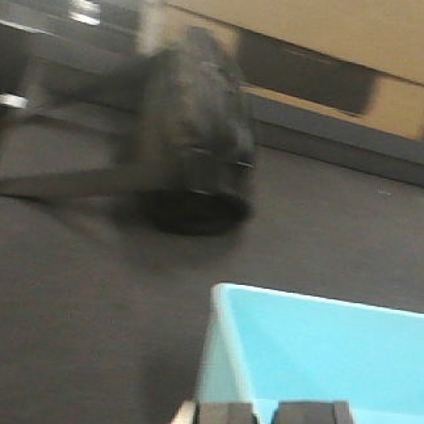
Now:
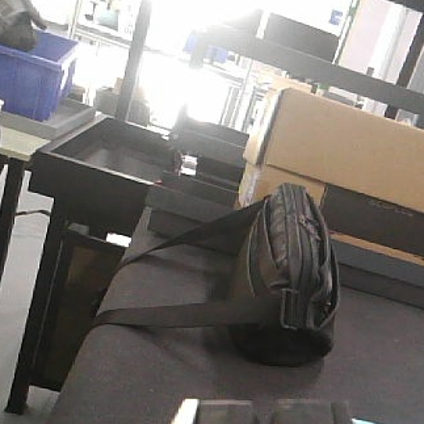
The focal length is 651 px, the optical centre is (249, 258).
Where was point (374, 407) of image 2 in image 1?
[300, 274]
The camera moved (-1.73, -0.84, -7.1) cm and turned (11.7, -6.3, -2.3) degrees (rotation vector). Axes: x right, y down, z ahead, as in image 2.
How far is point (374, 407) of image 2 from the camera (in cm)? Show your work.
In image 1: (300, 274)
Lens distortion: small
Corrected for the turn = (300, 274) rotated by (-11.7, 6.3, 2.3) degrees = (372, 415)
Disparity in y = 415 - 407 = 8 px, too small to triangulate
Estimated depth: about 74.4 cm
